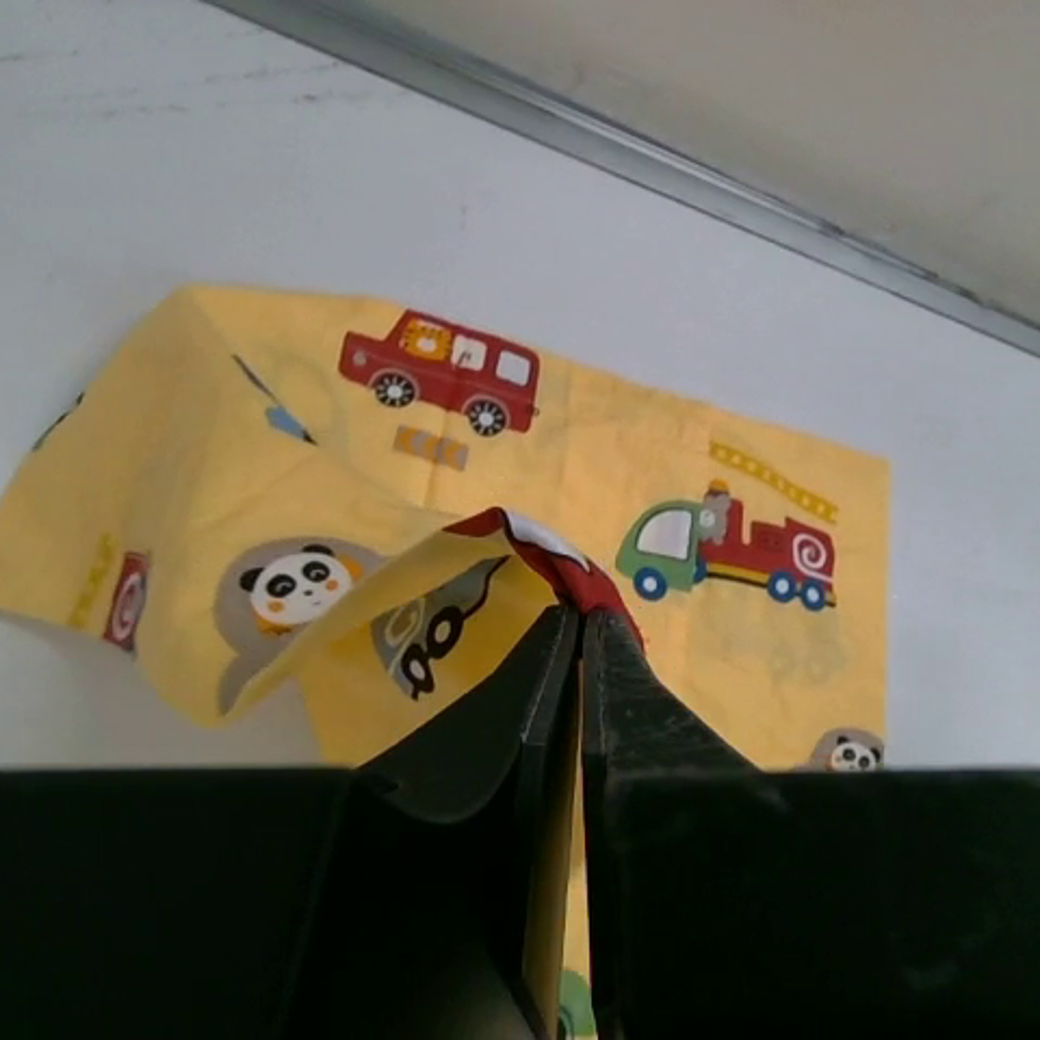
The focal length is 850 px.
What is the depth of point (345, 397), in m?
0.41
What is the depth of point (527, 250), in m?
0.47
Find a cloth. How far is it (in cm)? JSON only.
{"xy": [306, 445], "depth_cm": 35.6}
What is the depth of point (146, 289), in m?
0.39
